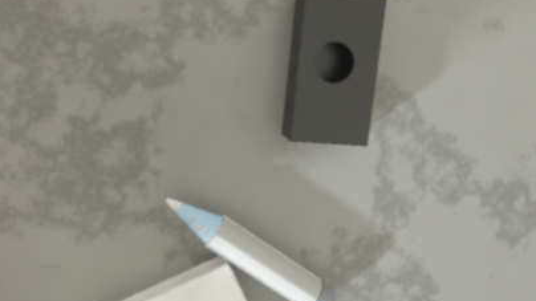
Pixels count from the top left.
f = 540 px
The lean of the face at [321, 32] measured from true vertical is 90°.
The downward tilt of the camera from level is 74°.
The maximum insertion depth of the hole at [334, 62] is 0.6 inches.
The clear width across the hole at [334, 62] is 0.6 inches.
